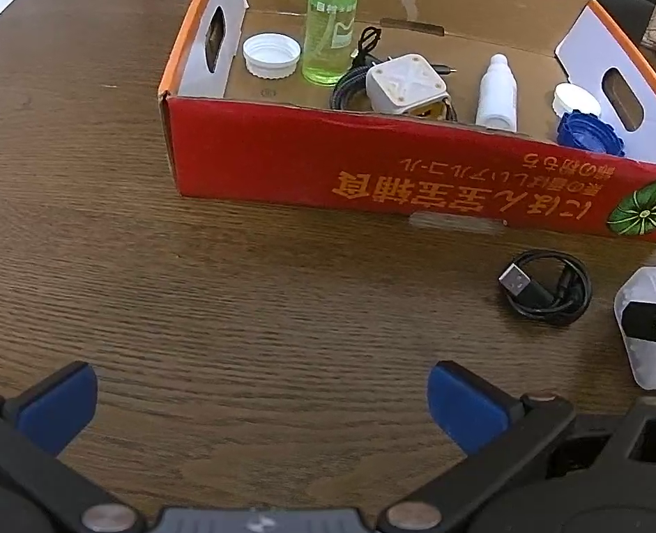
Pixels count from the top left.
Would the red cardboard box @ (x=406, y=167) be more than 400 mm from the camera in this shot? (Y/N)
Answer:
N
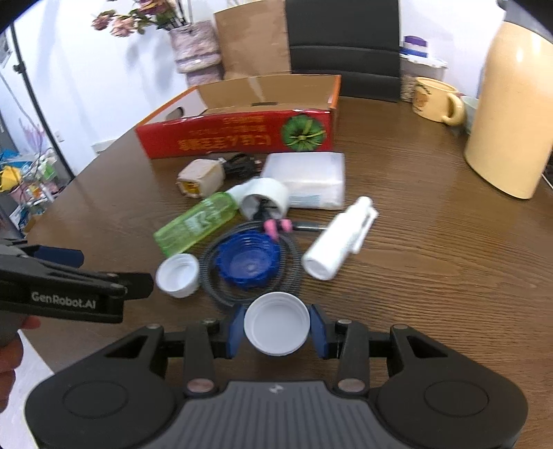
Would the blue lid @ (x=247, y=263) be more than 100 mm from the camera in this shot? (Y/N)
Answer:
Y
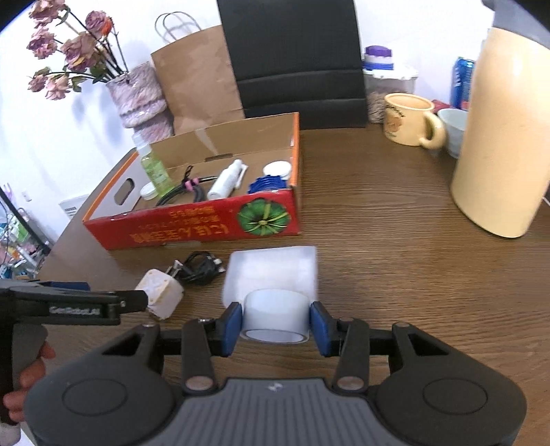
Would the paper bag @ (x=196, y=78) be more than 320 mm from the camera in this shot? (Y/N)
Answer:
Y
